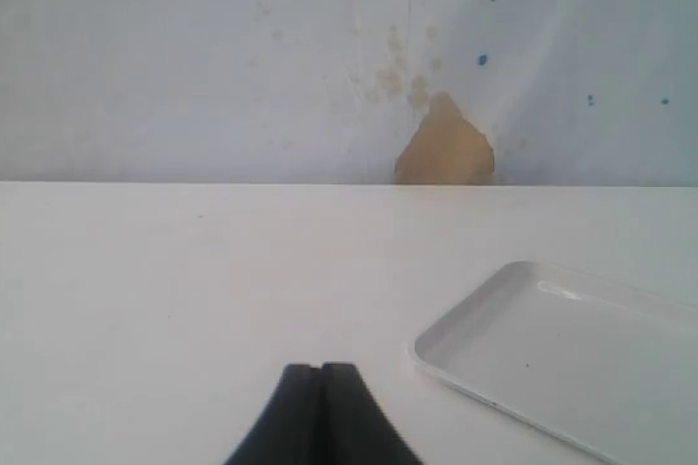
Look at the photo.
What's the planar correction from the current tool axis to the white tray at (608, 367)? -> Right by 19.6 centimeters / down by 16.0 centimeters.
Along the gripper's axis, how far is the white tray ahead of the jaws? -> About 26.1 centimeters.
